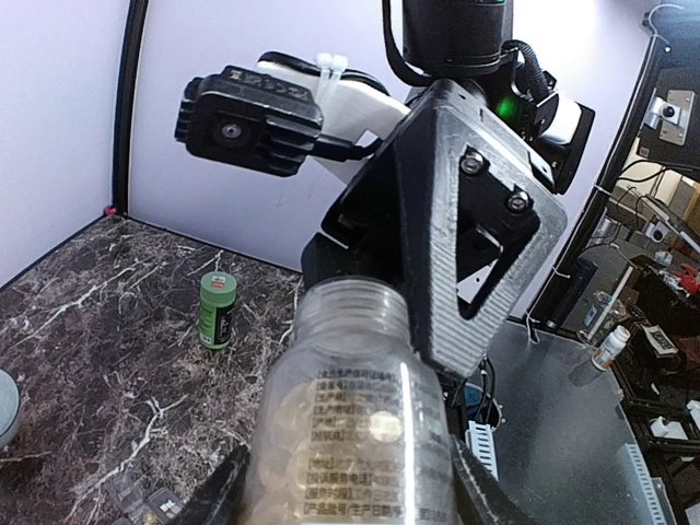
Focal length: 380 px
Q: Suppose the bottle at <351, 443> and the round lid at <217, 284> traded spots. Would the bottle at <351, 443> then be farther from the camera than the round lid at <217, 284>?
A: yes
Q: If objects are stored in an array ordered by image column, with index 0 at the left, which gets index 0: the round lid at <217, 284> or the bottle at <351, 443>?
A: the round lid
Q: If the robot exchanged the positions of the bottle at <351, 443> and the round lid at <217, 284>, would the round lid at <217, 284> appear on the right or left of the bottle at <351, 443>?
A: right
